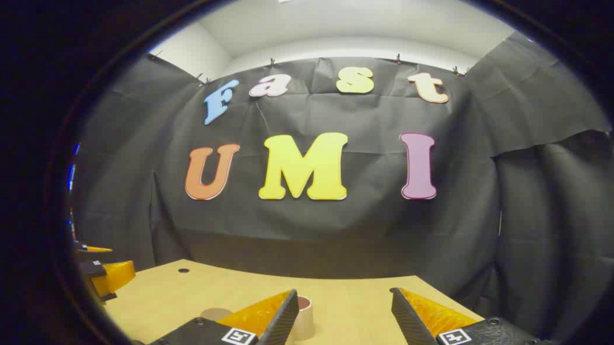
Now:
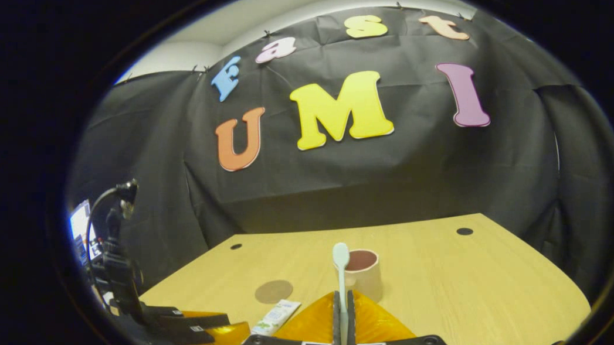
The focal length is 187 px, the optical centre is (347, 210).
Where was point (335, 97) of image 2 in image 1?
[303, 154]
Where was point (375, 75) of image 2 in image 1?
[344, 138]
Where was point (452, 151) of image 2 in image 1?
[395, 219]
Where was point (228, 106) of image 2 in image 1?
[209, 132]
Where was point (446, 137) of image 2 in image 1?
[392, 207]
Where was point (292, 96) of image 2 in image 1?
[266, 142]
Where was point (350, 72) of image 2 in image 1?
[323, 130]
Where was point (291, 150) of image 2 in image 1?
[252, 195]
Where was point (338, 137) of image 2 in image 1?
[295, 194]
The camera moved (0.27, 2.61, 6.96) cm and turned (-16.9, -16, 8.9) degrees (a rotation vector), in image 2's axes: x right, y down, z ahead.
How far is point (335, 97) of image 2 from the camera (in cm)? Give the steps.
Same point in image 1: (303, 154)
Lens distortion: too large to triangulate
Depth by eye ~ 54.3 cm
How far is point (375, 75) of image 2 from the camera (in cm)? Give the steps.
Same point in image 1: (344, 138)
Lens distortion: too large to triangulate
Depth by eye ~ 48.3 cm
